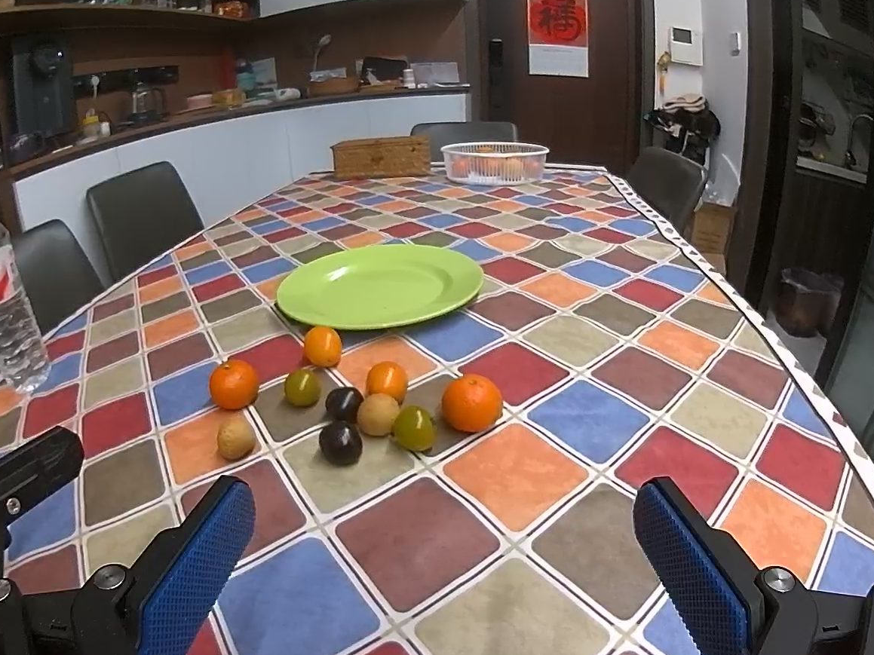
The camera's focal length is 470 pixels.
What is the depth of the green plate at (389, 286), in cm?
49.5
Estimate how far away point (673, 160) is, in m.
0.811
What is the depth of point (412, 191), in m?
0.980
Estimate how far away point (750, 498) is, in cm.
23.2
